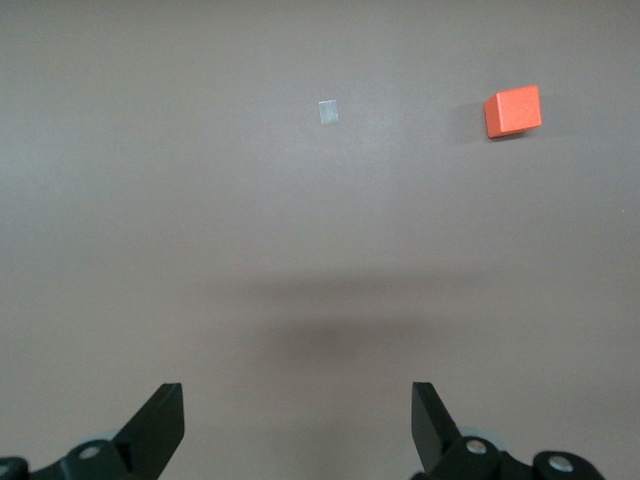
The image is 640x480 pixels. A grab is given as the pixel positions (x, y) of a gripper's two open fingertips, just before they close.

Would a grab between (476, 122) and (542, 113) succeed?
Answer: Yes

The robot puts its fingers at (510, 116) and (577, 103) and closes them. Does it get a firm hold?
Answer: No

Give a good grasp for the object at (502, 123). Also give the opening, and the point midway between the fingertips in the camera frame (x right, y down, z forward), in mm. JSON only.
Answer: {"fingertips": [[506, 142], [509, 86]], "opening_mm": 71, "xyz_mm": [243, -170, 505]}

